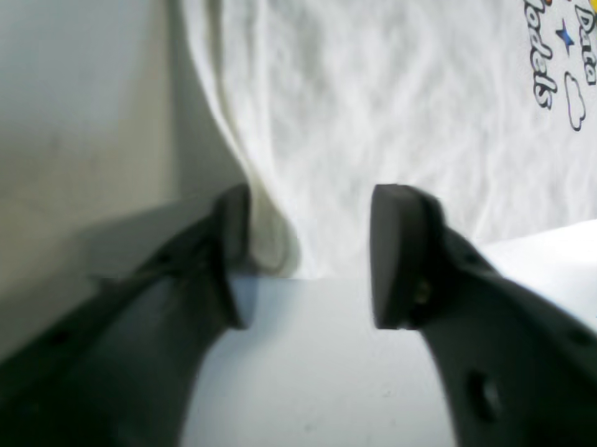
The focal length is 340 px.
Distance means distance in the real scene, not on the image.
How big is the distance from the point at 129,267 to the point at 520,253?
19.7 cm

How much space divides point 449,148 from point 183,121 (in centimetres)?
11.9

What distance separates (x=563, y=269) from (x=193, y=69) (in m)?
0.25

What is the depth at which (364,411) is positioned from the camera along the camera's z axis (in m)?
0.13

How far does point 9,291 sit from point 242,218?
57 mm

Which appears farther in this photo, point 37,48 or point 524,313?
point 37,48

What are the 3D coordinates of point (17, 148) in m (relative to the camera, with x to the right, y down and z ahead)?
(-0.067, -0.018, 0.086)

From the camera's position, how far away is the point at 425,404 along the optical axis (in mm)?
145

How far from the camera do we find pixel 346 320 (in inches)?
5.03

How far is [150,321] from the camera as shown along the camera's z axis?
69 millimetres

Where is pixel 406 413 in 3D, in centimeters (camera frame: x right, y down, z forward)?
(4.6, 8.1, 14.0)

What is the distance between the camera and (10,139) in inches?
3.36

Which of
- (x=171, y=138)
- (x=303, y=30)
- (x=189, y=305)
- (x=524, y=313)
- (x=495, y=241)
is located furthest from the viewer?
(x=495, y=241)

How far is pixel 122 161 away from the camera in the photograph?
0.312 ft

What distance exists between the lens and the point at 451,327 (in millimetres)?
76

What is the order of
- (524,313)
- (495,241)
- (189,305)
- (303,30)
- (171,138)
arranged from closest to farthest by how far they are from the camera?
1. (524,313)
2. (189,305)
3. (171,138)
4. (303,30)
5. (495,241)

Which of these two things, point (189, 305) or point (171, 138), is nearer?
point (189, 305)

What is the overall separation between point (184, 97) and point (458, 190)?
0.12 meters

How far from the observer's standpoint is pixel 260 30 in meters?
0.12

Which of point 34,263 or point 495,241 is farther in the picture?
point 495,241

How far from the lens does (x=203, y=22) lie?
4.22 inches

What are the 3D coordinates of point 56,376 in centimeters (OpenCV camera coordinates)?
(-3.6, 2.3, 5.3)

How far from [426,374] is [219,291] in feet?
0.36
